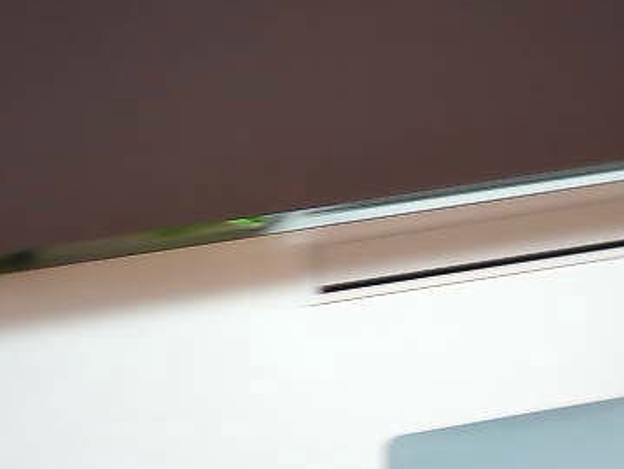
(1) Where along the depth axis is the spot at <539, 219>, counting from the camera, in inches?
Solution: about 25.5 in
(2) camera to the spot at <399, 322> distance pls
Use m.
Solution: about 0.526 m
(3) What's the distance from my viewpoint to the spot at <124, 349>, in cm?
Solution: about 55.8 cm
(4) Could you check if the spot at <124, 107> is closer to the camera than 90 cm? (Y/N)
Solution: Y
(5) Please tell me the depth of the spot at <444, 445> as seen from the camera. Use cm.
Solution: about 36.6 cm
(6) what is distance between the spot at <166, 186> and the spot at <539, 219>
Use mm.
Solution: about 317 mm
